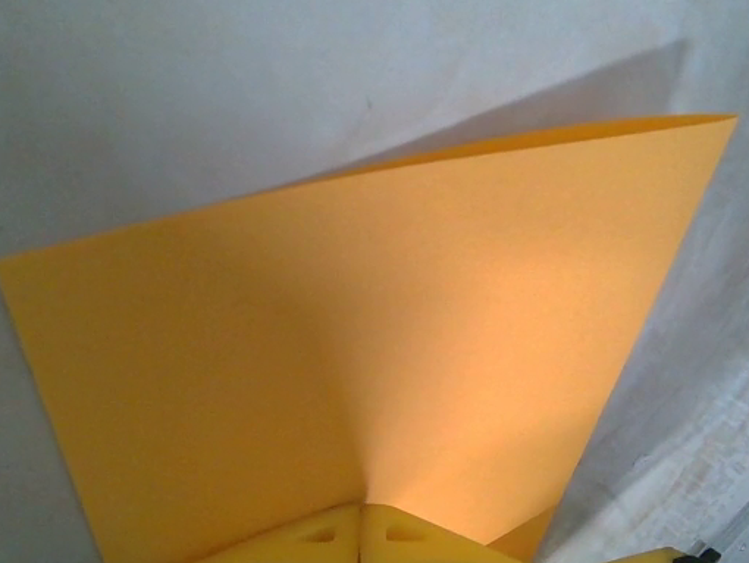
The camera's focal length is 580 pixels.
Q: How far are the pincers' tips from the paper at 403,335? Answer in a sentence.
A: The Euclidean distance from the gripper fingertips to the paper at 403,335 is 1.5 inches.
